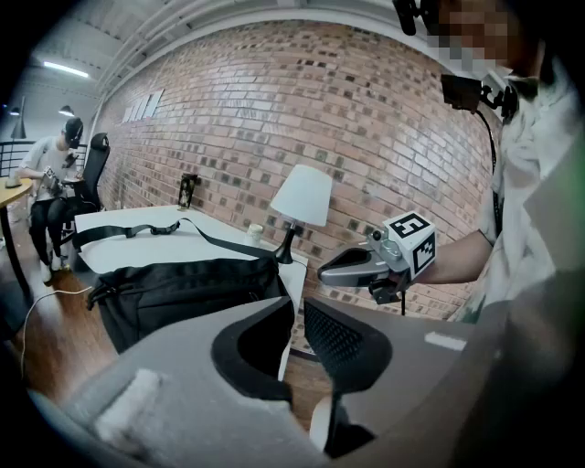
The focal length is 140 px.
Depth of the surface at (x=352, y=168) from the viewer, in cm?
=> About 55.0 cm
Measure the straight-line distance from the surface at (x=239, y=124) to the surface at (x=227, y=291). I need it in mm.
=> About 773 mm
